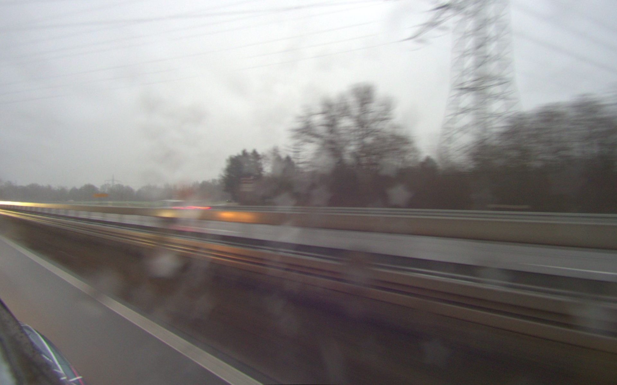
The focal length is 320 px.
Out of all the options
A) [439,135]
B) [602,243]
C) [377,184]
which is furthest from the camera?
[439,135]

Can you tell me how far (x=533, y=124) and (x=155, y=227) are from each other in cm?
2557

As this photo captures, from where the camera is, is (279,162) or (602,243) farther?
(279,162)

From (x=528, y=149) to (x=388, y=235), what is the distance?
2541 centimetres

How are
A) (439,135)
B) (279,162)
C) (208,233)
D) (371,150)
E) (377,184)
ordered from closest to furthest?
(208,233) → (377,184) → (371,150) → (439,135) → (279,162)

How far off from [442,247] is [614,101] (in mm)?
27459

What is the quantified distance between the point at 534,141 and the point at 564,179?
3191 millimetres

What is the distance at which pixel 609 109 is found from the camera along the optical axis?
20.3 m

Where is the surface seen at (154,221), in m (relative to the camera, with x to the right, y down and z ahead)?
(-3.42, 0.67, 7.35)

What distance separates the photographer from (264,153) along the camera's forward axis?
2846 centimetres

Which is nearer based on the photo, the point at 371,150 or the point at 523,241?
the point at 523,241

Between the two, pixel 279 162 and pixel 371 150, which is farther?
pixel 279 162

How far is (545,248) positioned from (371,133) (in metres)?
44.5

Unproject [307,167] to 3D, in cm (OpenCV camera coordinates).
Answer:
(46, -299, 4208)

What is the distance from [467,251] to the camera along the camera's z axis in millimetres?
2766

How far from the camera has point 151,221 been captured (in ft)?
21.7

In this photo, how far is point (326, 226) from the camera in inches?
151

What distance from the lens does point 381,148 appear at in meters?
37.9

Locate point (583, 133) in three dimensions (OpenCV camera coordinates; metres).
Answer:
(19.14, -3.87, 21.97)

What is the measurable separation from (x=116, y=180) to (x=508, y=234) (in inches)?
2075

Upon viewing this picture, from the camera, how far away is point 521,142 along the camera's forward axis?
79.0 feet

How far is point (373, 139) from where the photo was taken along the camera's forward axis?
41974mm

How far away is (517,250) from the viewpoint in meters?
2.57
